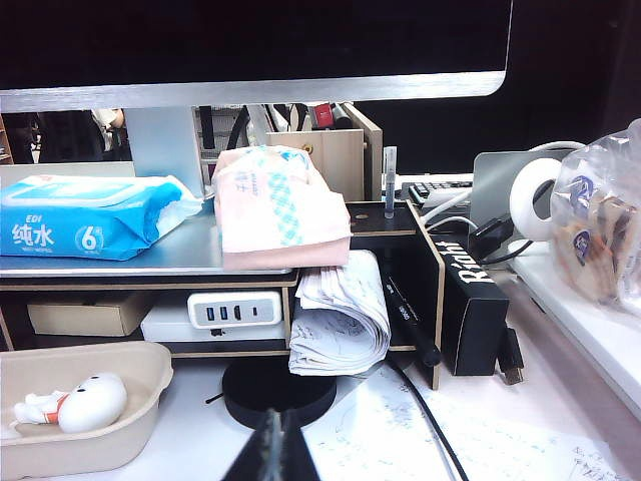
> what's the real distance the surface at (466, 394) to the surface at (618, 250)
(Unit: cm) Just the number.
18
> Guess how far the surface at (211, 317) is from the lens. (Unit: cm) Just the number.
39
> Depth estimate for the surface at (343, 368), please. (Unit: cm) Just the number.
36
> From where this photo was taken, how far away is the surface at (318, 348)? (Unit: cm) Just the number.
37
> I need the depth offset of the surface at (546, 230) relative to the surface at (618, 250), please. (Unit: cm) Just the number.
11
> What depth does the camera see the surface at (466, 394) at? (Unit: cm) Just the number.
41
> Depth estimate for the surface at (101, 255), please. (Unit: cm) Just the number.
38
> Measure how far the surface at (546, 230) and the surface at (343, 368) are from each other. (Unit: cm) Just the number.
30
